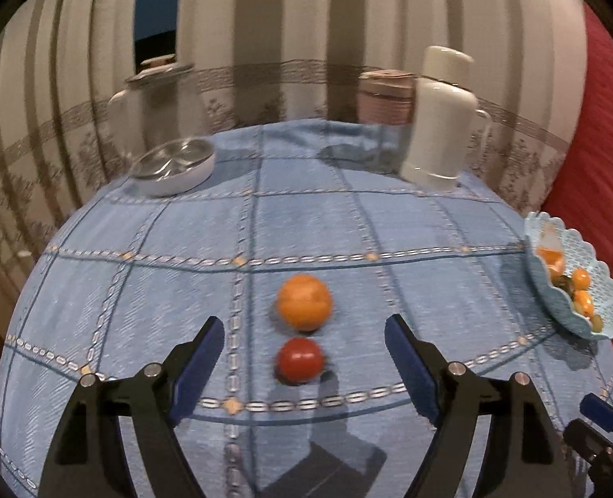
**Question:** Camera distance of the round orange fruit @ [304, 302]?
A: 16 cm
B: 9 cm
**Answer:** A

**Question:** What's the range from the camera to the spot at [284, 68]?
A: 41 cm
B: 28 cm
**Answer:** A

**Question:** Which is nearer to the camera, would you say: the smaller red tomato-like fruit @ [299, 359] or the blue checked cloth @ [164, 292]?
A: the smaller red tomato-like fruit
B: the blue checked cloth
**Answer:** A

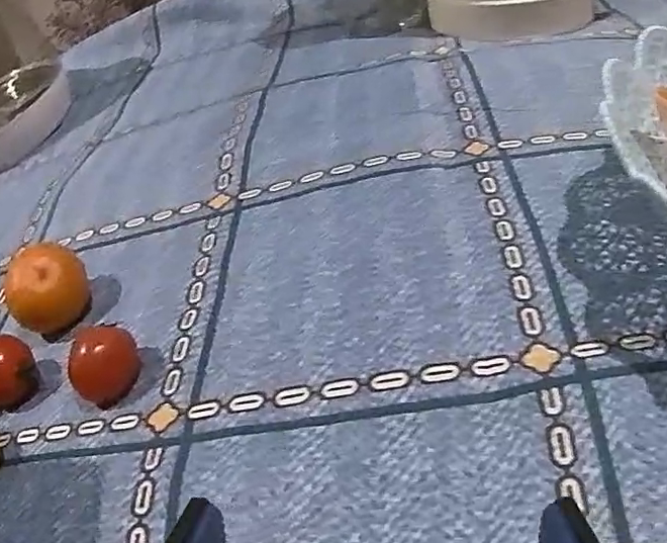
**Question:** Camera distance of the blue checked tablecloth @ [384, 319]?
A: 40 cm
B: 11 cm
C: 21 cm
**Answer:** C

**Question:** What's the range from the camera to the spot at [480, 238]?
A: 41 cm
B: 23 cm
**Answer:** B

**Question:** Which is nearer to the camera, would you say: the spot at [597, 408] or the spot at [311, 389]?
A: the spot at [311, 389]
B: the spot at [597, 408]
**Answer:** B

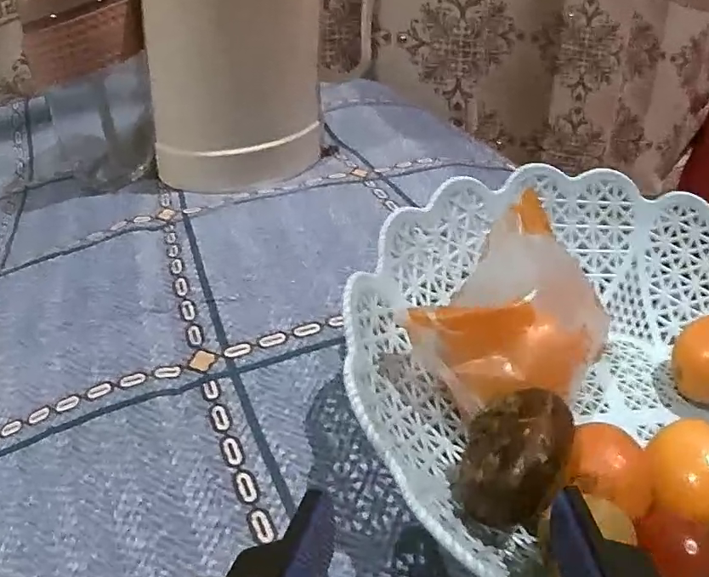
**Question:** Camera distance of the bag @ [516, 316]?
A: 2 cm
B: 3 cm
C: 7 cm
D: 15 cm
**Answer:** D

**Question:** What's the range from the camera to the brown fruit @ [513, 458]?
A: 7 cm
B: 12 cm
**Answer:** B

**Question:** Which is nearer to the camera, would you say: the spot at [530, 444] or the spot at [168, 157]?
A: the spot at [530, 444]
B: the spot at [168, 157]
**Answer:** A

